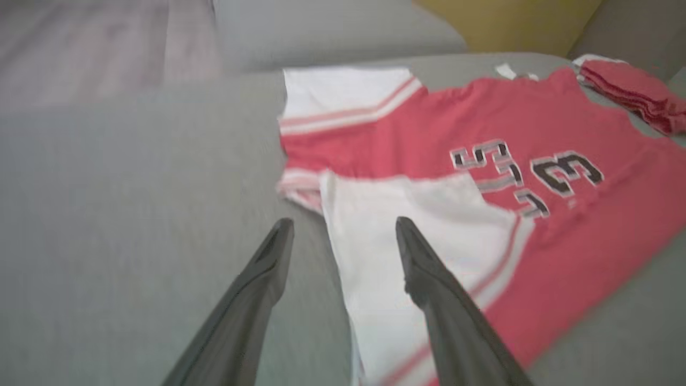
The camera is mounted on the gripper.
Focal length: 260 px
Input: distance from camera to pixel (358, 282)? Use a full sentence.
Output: The image puts pixel (358, 282) at a depth of 155mm.
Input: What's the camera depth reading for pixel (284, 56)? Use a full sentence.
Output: The distance from the camera to pixel (284, 56) comes out to 480mm.
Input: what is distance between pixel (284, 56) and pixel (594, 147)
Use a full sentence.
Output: Measured point to point, pixel (284, 56) and pixel (594, 147) are 484mm apart.
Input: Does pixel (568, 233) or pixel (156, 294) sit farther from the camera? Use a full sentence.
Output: Of pixel (568, 233) and pixel (156, 294), the camera is farther from pixel (568, 233).
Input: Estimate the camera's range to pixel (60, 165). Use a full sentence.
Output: The range from the camera to pixel (60, 165) is 200mm.
